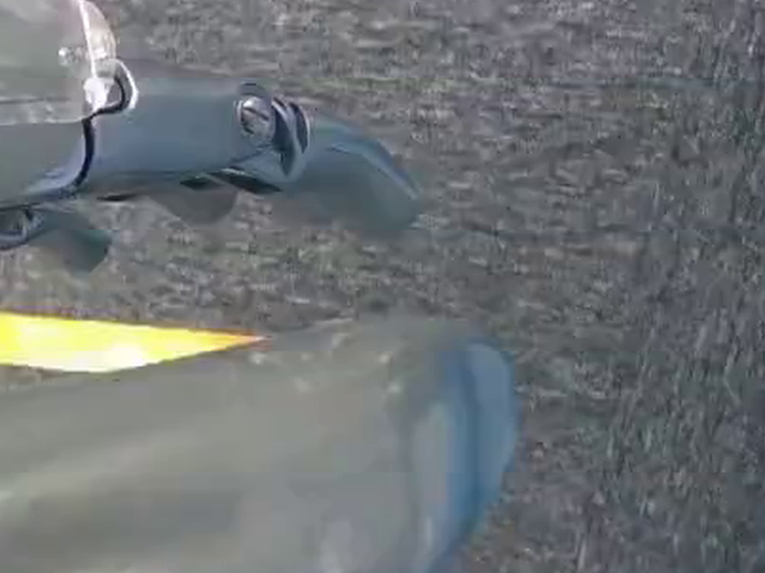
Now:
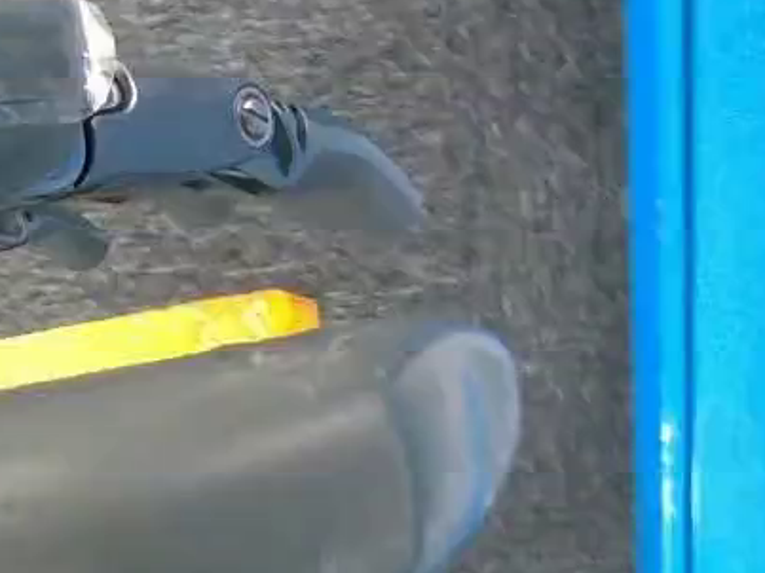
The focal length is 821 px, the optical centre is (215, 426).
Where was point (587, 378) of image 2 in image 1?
[711, 534]
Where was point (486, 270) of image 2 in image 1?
[640, 395]
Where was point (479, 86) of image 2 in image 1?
[694, 202]
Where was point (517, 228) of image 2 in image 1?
[686, 362]
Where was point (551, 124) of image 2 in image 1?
[760, 263]
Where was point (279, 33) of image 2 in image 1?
[495, 87]
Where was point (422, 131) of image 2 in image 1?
[617, 233]
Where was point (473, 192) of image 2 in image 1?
[652, 312]
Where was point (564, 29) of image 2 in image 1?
out of view
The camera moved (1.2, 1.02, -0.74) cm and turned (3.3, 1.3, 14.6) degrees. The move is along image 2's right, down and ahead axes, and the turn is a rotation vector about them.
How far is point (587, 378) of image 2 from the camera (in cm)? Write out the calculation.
In image 1: (711, 534)
Lens distortion: small
With the camera's turn undone = (711, 534) rotated by (-3.3, -1.3, -14.6) degrees = (705, 455)
Disparity in x = 705 − 587 = 118 px
Pixels from centre = 705 − 215 = 490 px
Depth = (focal length × move right − pixels from centre × move ahead) ÷ disparity = (821 × 1.2 − 490 × (-0.74)) ÷ 118 = (985.2 − (-362.6)) ÷ 118 = 1347.8 ÷ 118 = 11.4 cm
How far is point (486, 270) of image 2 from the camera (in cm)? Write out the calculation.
In image 1: (640, 395)
Lens distortion: small
With the camera's turn undone = (640, 395) rotated by (-3.3, -1.3, -14.6) degrees = (600, 340)
Disparity in x = 600 − 486 = 114 px
Pixels from centre = 600 − 215 = 385 px
Depth = (focal length × move right − pixels from centre × move ahead) ÷ disparity = (821 × 1.2 − 385 × (-0.74)) ÷ 114 = (985.2 − (-284.9)) ÷ 114 = 1270.1 ÷ 114 = 11.1 cm
